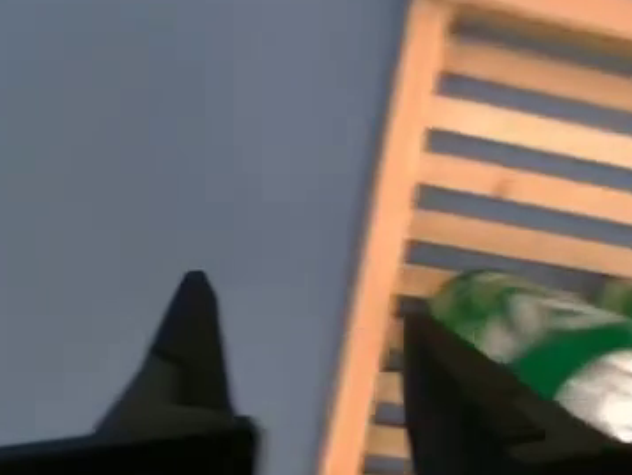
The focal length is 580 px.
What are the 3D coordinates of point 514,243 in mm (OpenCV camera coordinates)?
(95, 3, 279)

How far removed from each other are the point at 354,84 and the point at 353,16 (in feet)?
0.099

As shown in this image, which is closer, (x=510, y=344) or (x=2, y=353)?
(x=510, y=344)

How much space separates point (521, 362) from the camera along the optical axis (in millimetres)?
184

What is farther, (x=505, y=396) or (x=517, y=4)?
(x=517, y=4)

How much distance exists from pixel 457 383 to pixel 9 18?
0.829 ft

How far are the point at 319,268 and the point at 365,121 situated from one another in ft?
0.235

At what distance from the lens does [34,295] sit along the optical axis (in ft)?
0.840

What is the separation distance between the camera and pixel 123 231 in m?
0.258

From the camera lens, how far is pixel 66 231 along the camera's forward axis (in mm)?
255

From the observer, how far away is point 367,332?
0.261 metres

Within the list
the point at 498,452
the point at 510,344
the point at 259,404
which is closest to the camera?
the point at 498,452

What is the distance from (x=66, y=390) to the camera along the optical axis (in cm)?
26.2

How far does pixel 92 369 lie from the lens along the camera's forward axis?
263mm

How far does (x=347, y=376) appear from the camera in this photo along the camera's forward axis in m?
0.262

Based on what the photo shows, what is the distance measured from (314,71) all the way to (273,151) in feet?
0.134

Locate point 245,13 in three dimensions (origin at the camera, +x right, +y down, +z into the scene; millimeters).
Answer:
(-32, -100, 256)

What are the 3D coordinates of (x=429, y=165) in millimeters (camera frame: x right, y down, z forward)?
(53, -33, 269)

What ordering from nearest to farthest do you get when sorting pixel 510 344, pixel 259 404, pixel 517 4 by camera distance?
1. pixel 510 344
2. pixel 517 4
3. pixel 259 404

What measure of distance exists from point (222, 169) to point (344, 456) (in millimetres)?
144

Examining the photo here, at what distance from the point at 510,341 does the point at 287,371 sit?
116 mm

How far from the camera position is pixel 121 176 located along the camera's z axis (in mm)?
256

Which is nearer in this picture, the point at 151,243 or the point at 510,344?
the point at 510,344
